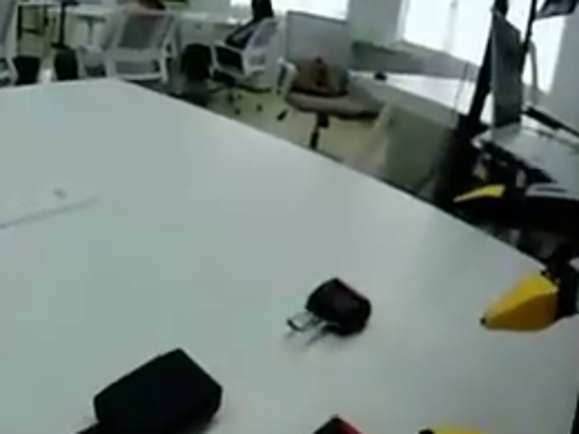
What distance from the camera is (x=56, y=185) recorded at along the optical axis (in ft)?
1.776

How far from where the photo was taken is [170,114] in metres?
0.928

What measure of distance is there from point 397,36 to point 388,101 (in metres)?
2.629

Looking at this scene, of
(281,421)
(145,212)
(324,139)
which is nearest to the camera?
(281,421)

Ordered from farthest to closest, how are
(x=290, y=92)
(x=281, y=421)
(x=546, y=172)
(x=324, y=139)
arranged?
1. (x=324, y=139)
2. (x=290, y=92)
3. (x=546, y=172)
4. (x=281, y=421)

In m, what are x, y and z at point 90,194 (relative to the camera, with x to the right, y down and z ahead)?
(-0.243, -0.027, 0.539)

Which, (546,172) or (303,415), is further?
(546,172)

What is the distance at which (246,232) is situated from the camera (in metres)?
0.547

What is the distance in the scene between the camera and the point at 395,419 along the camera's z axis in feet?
1.111

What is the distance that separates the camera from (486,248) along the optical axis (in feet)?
2.219

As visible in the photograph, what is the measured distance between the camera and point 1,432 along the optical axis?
0.753 ft

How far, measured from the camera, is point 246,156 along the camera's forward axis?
778 mm

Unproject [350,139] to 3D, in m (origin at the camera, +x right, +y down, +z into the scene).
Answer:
(0.413, -0.495, 3.037)

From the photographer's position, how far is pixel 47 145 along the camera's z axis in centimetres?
64.9

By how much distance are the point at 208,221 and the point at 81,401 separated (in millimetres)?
303

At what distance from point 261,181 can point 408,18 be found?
168.66 inches

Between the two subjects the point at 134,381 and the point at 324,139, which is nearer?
the point at 134,381

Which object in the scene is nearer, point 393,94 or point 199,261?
point 199,261

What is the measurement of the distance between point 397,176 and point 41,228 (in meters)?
2.263

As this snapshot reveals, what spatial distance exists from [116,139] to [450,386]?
0.621m

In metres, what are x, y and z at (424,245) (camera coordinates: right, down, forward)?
(0.187, 0.039, 0.629)

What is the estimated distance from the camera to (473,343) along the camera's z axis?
45.2 cm

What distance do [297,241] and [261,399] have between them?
0.827ft
